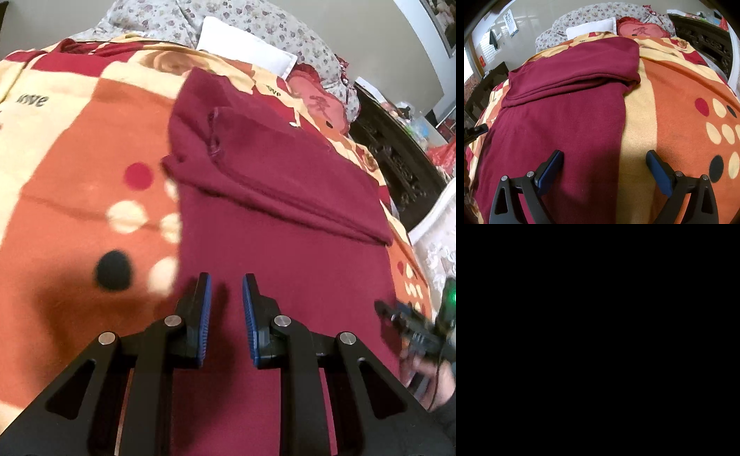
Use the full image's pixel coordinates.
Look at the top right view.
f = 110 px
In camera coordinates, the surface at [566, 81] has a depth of 14.8 cm.
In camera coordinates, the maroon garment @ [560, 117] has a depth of 13.0 cm.
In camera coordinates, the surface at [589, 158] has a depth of 9.6 cm.
